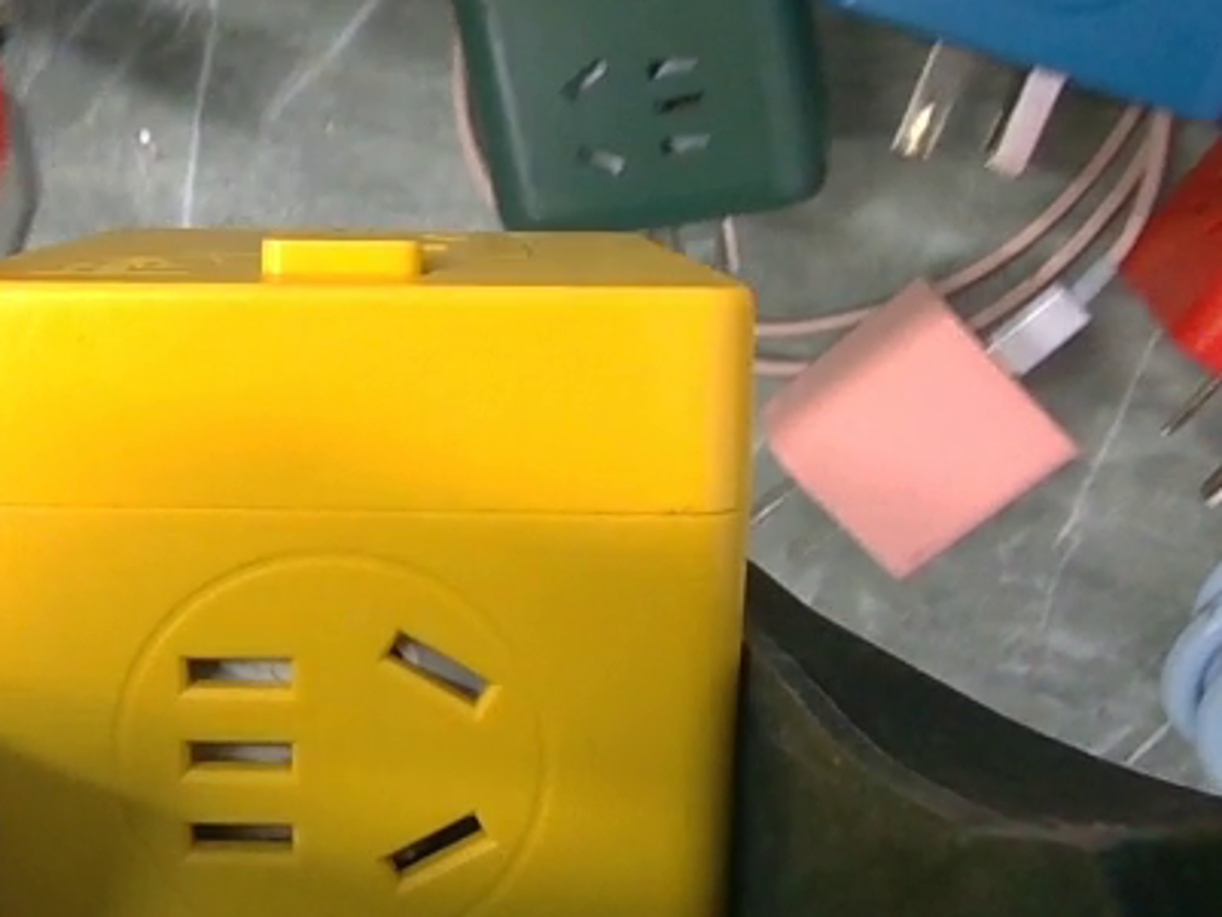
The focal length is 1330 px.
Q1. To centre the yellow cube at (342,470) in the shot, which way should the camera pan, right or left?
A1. Left.

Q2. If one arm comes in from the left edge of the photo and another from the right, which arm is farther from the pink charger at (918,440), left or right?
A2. Left.

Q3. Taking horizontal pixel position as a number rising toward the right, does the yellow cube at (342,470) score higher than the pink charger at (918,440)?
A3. No.

